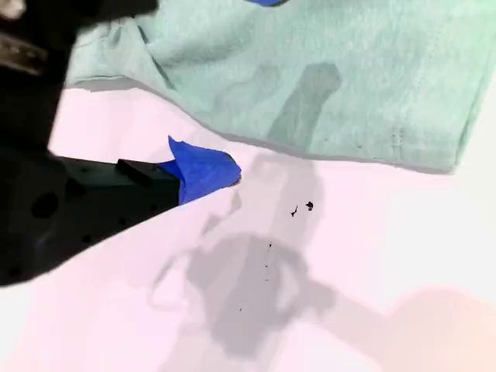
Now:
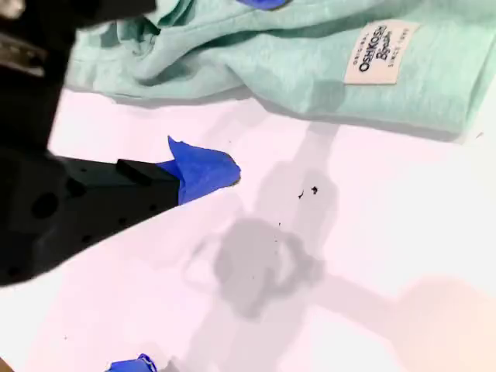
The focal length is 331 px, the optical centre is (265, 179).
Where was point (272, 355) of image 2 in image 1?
out of view
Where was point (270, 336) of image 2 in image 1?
out of view
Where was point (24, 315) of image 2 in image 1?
out of view
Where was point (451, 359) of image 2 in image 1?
out of view
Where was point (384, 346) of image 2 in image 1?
out of view
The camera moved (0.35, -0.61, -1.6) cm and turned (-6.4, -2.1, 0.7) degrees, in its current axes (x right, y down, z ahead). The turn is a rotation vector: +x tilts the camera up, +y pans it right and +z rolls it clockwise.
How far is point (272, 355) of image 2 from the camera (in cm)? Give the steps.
Same point in image 1: out of view, so can't triangulate
Estimated depth ~ 13.6 cm
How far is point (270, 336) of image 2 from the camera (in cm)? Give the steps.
Same point in image 1: out of view, so can't triangulate
Estimated depth ~ 13.7 cm
